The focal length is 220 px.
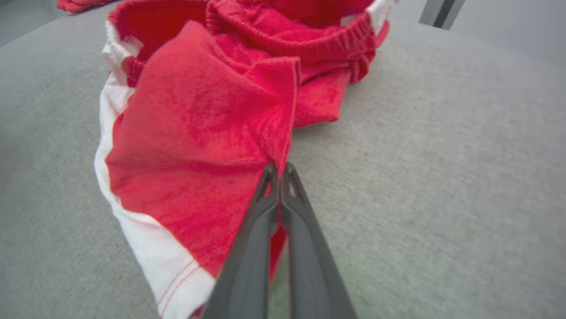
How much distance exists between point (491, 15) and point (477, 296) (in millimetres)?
590

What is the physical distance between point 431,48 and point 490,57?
0.199ft

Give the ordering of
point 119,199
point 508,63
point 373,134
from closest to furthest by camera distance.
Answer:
point 119,199, point 373,134, point 508,63

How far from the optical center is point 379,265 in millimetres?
102

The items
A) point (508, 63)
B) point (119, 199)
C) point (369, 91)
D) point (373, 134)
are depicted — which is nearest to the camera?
point (119, 199)

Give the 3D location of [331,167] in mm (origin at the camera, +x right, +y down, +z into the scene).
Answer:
(30, 6, 131)

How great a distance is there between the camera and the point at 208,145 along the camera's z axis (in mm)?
117

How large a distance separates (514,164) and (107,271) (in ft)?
0.81

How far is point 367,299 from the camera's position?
9.5cm

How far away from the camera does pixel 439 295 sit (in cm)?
9.3

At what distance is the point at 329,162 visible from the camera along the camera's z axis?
133 mm

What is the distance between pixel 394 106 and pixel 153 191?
0.561 feet

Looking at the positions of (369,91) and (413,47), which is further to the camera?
(413,47)

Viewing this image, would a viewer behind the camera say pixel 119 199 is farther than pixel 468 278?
Yes

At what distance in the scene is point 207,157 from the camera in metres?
0.12

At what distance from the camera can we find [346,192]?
0.12 m

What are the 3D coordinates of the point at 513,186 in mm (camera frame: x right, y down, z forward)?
(135, 17, 118)

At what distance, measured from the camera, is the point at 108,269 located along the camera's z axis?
113 millimetres

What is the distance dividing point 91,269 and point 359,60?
20.1cm

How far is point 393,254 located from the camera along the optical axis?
0.339ft

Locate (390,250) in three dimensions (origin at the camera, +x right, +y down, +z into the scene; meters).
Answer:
(0.054, 0.046, 0.105)

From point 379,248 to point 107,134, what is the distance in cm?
18.0

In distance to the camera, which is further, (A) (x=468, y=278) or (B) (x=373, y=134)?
(B) (x=373, y=134)
